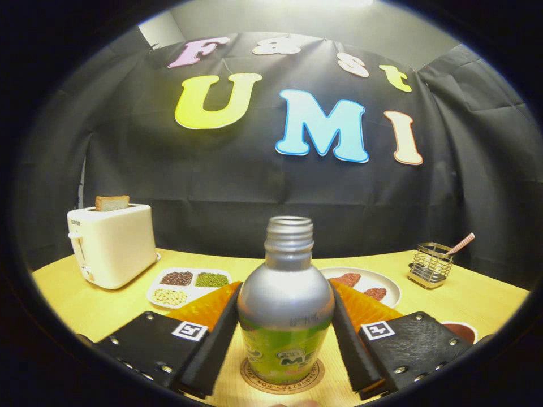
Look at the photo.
sensor-to-white plate near 378,285 distance (cm) = 27.6
3D distance between the silver bottle near 285,294 and the white plate near 378,285 (cm) = 29.5
further back: pixel 150,283 or the silver bottle near 285,294 = pixel 150,283
depth of pixel 215,285 (cm) = 26.2
